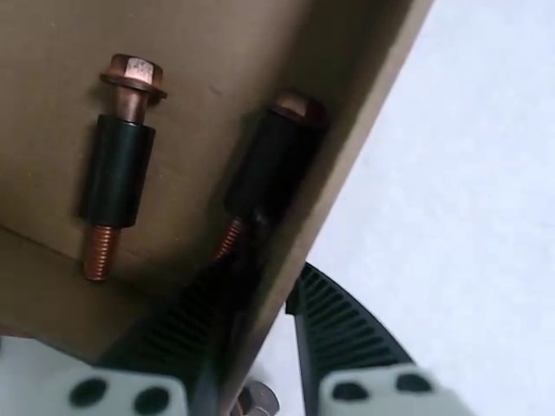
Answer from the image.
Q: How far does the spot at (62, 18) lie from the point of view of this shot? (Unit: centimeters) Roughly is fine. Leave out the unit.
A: 14
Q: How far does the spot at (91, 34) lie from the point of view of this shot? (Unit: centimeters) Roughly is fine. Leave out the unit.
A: 14
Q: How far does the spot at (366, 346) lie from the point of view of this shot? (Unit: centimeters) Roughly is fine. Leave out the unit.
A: 9
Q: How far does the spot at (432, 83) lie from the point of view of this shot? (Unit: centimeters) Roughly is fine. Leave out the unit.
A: 14
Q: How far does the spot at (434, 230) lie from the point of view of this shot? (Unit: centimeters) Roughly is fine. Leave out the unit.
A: 15
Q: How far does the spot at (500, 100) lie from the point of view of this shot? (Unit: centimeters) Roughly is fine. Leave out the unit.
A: 14
